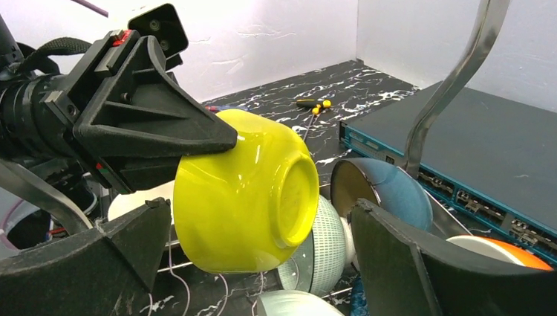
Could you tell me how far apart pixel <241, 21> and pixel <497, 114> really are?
57.3 centimeters

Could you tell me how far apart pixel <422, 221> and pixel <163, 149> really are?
24.3 centimeters

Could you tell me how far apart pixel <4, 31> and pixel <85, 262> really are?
21.6 centimeters

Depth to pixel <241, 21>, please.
77.3 centimeters

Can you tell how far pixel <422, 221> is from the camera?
30.1 centimeters

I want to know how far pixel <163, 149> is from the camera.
17.5 centimeters

